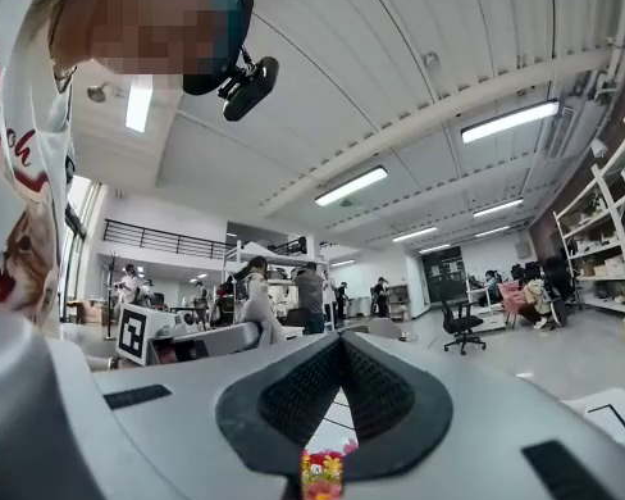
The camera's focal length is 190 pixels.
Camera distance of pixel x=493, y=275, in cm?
approximately 391.7 centimeters

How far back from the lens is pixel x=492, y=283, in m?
approximately 3.848 meters

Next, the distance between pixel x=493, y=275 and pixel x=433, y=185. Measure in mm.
approximately 3364 millimeters

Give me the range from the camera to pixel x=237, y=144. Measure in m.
approximately 2.223 meters

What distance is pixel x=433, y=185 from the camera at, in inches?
approximately 124.6 inches

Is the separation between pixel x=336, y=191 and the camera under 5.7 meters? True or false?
true

